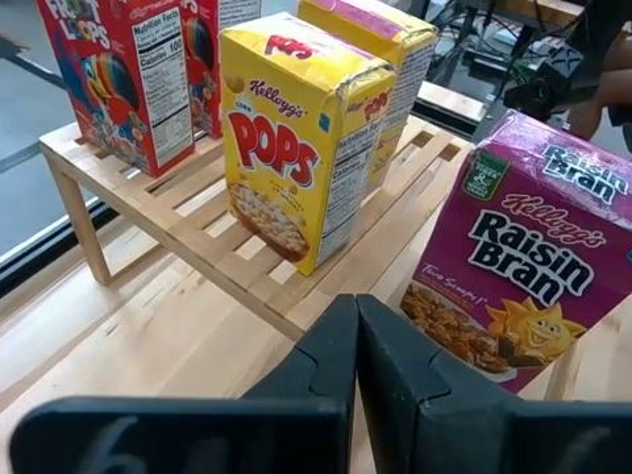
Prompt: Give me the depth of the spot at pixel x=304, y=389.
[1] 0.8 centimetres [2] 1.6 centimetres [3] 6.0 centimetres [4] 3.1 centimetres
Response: 3

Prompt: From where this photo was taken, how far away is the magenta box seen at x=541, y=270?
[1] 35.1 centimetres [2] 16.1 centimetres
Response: 2

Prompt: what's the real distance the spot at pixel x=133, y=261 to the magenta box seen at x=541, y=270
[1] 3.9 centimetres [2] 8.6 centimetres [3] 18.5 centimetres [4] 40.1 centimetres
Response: 4

